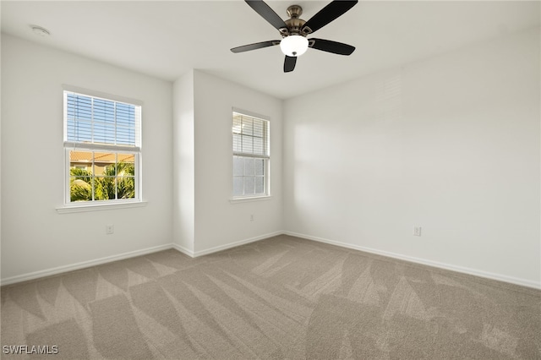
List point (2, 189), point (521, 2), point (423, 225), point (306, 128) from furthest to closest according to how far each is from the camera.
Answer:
point (306, 128) → point (423, 225) → point (2, 189) → point (521, 2)

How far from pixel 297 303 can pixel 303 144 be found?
2964 millimetres

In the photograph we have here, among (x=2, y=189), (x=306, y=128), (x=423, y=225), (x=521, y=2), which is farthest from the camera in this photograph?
(x=306, y=128)

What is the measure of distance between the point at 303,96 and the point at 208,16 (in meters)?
2.55

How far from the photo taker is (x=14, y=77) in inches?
104

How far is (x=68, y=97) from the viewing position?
3.02m

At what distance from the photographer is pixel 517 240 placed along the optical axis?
8.73 ft

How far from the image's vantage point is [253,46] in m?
2.34

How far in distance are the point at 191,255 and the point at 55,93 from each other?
8.49 feet

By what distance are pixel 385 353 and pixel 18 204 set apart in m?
3.73

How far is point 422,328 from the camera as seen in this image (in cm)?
190

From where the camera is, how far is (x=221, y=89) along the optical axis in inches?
151

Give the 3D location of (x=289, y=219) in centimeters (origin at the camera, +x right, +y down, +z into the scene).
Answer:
(37, 77, 486)

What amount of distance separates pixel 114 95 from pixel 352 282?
3.80 m

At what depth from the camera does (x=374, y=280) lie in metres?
2.77

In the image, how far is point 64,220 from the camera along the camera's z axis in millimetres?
2963

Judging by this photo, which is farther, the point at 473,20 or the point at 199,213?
the point at 199,213

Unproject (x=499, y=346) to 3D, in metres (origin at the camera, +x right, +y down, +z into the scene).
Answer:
(1.57, 1.15, 1.70)

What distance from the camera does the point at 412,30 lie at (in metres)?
2.58

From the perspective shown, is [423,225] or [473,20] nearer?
[473,20]

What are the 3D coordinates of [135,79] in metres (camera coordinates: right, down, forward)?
(-1.92, -1.44, 3.53)

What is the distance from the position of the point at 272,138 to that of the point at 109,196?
9.27 ft
